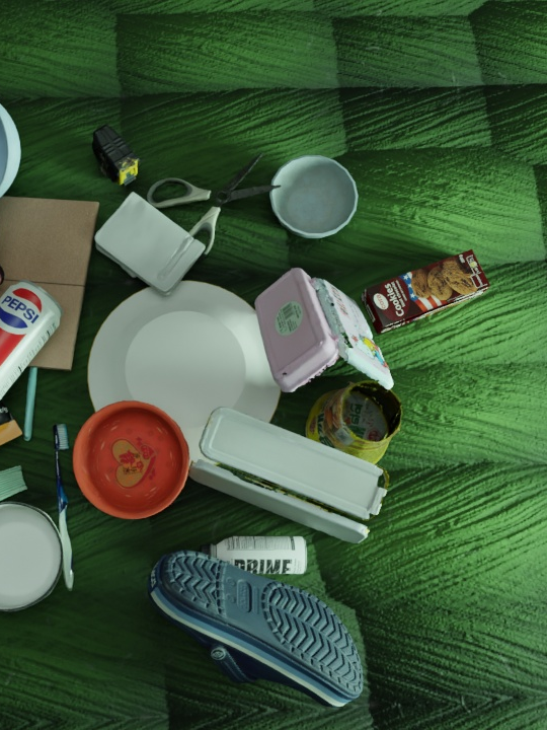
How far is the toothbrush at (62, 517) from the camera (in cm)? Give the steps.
Opposite edges: (60, 423), (67, 589)
Real size parallel to the image plane ≈ 18.7 cm
Apparent size = sqrt((67 - 60)^2 + (589 - 423)^2) = 166 px
Focal length ≈ 930 px
Distance from the camera = focal length * real size / apparent size = 930 * 18.7 / 166 = 104.8 cm
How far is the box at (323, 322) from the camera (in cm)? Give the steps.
Opposite edges: (258, 296), (393, 385)
Real size parallel to the image plane ≈ 18.1 cm
Apparent size = sqrt((393 - 258)^2 + (385 - 296)^2) = 162 px
Distance from the camera = focal length * real size / apparent size = 930 * 18.1 / 162 = 103.9 cm
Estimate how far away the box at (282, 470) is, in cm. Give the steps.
Opposite edges: (199, 439), (379, 512)
Real size parallel to the image plane ≈ 21.5 cm
Apparent size = sqrt((379 - 199)^2 + (512 - 439)^2) = 194 px
Distance from the camera = focal length * real size / apparent size = 930 * 21.5 / 194 = 103.1 cm
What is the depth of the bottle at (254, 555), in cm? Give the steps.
Opposite edges: (203, 551), (307, 551)
Real size parallel to the image plane ≈ 11.4 cm
Apparent size = 307 - 203 = 104 px
Distance from the camera = focal length * real size / apparent size = 930 * 11.4 / 104 = 101.9 cm
